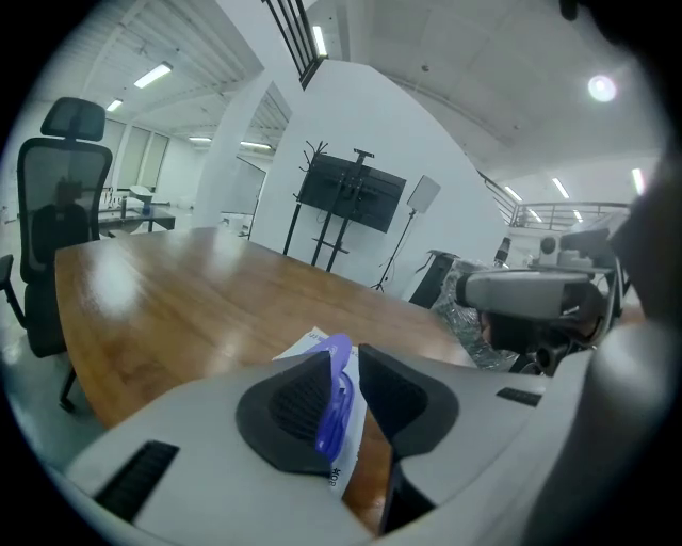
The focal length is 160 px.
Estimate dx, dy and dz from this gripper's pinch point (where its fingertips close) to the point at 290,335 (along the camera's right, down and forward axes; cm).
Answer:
(-9.4, 5.0, 13.1)

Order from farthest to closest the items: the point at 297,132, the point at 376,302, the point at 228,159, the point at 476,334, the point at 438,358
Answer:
the point at 297,132 → the point at 228,159 → the point at 476,334 → the point at 376,302 → the point at 438,358

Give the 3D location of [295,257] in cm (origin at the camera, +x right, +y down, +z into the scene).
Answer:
(-68.1, -19.2, 221.9)

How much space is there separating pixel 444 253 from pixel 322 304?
168.2 centimetres

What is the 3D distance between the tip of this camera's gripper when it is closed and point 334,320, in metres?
0.217

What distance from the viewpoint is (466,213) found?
202.1cm

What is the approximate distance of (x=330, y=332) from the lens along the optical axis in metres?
0.283

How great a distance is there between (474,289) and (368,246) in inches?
81.92

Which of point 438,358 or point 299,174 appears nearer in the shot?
point 438,358

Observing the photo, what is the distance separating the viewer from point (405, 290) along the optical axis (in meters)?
2.254

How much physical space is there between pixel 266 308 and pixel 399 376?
0.265m

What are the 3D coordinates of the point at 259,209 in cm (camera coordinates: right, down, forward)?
(-123.5, -90.3, 211.8)

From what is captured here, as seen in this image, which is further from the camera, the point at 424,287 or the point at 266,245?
the point at 266,245

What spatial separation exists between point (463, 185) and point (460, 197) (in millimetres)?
210

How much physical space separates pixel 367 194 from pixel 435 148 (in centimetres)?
139.4

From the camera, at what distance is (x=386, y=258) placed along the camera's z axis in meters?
2.140

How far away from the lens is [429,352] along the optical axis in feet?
1.027

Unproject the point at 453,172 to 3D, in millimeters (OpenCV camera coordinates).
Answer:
(1616, -1461, 1884)

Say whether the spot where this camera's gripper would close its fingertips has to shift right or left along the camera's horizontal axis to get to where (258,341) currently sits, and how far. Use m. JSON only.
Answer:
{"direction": "left", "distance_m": 0.130}

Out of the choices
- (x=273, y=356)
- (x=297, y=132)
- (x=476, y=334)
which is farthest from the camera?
(x=297, y=132)

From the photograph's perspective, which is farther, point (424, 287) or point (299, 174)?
point (299, 174)

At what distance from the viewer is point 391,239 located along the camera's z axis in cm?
208.3

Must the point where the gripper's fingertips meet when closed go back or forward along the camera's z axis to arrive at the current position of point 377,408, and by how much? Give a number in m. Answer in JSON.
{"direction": "back", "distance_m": 0.025}

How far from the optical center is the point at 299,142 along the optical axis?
6.141 feet

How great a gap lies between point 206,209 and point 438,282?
246.7 cm

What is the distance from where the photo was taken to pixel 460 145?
15.167ft

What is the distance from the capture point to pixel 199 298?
221mm
